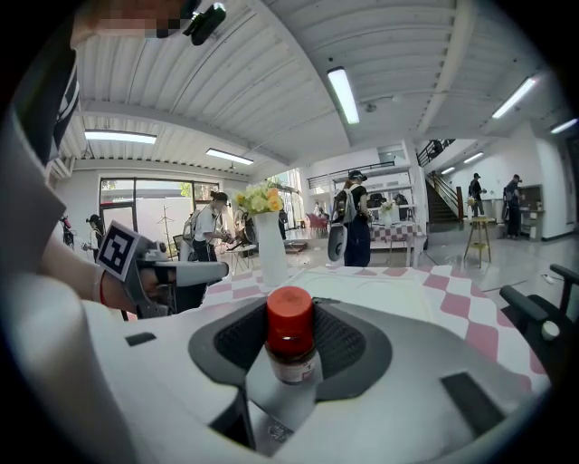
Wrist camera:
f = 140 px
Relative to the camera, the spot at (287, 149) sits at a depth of 3.42 m.
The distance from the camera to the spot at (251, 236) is 3.89 m.
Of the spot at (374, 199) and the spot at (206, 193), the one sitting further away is the spot at (206, 193).
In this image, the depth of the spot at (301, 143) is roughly 3.20 m.
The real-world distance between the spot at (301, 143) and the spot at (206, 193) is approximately 3.36 m.
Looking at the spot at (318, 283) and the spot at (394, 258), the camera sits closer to the spot at (318, 283).
